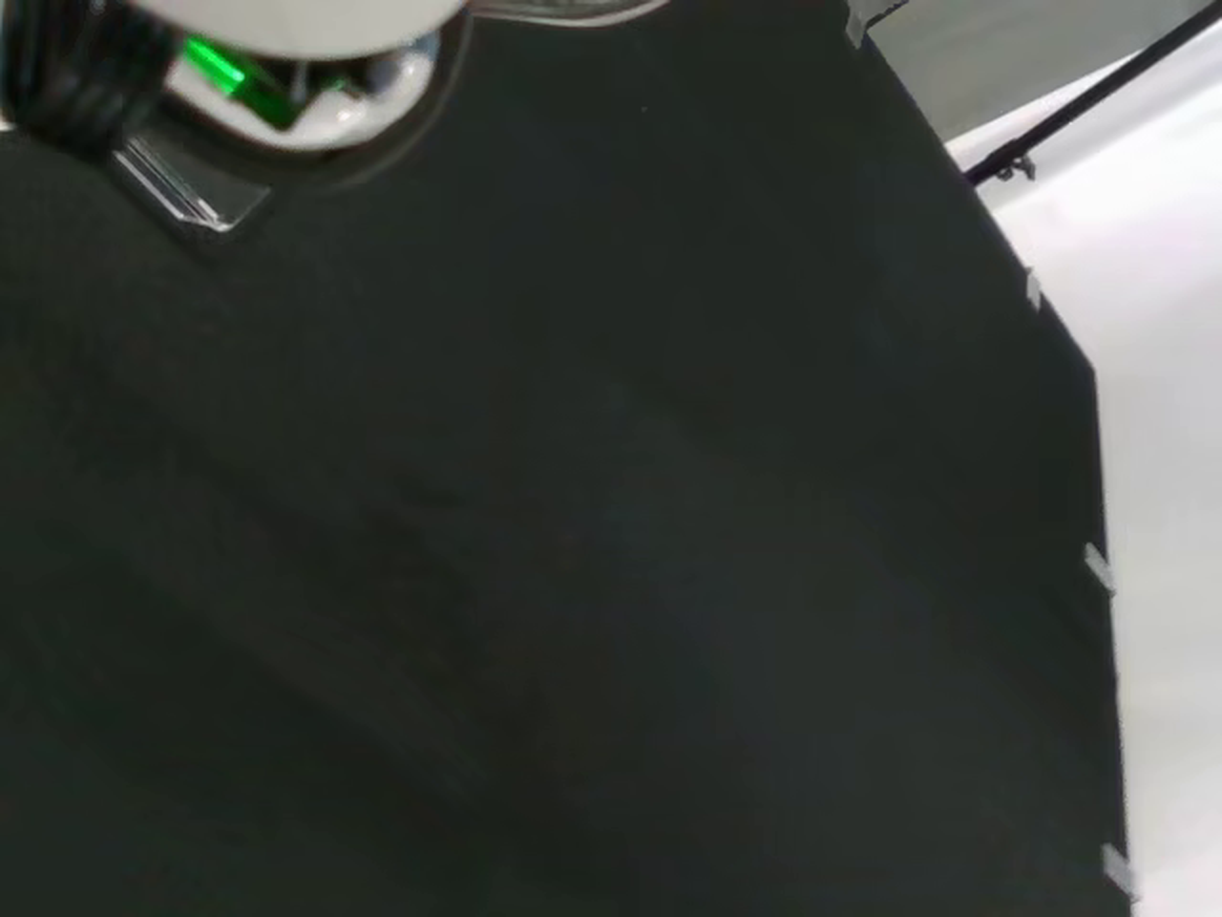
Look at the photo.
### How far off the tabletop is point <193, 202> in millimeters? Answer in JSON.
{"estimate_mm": 0}

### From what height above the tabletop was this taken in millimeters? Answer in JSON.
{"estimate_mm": 296}

